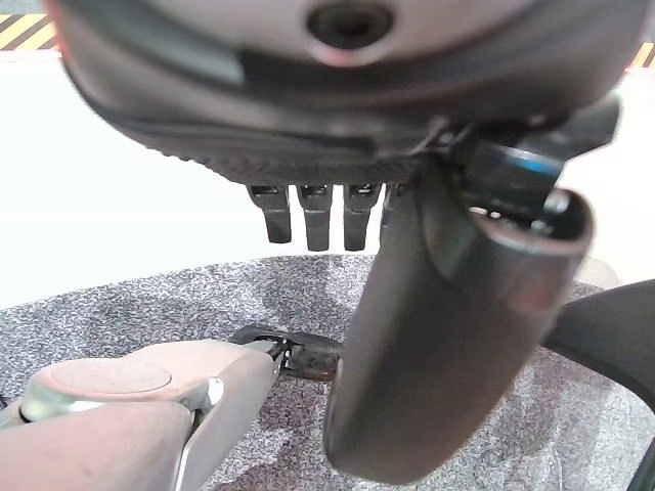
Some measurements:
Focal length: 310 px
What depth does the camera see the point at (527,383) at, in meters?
That's 0.541 m.
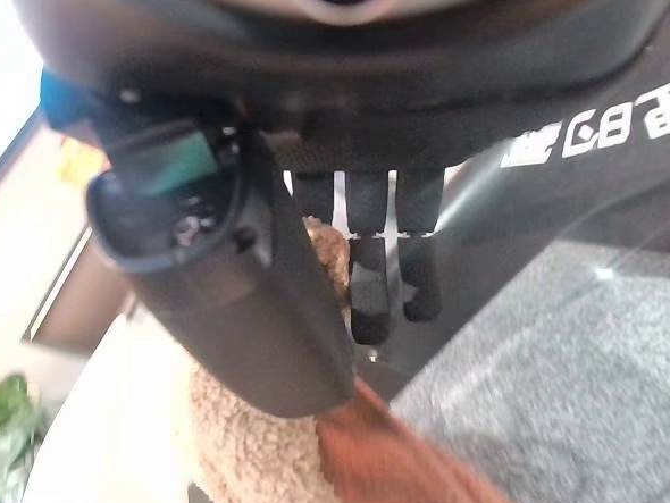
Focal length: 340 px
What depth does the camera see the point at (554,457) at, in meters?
That's 0.130 m.
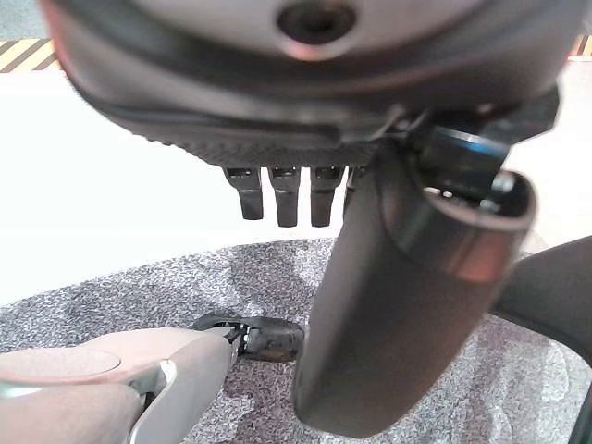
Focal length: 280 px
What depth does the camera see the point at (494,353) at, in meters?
That's 0.530 m.
